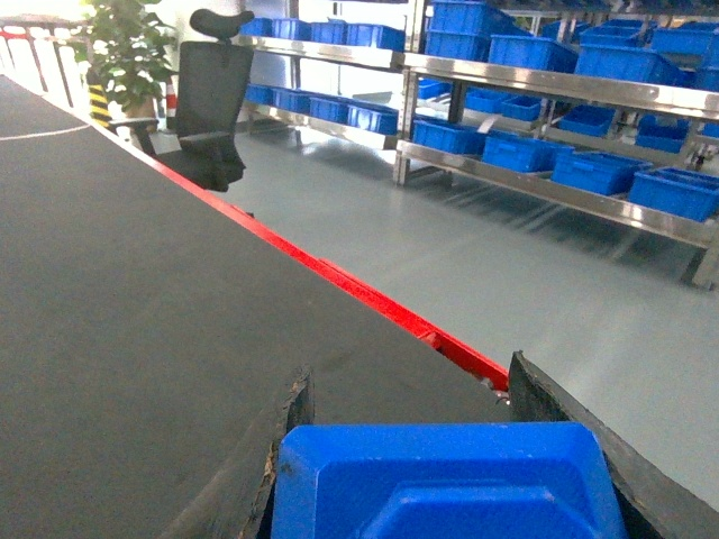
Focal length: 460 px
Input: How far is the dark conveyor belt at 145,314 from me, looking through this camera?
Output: From where the picture was taken, the dark conveyor belt at 145,314 is about 21.2 inches away.
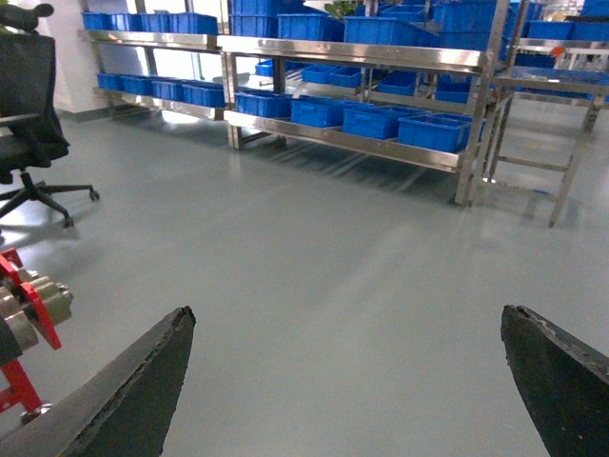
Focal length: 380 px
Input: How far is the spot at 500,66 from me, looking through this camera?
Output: From where the picture was taken, the spot at 500,66 is about 90.5 inches away.
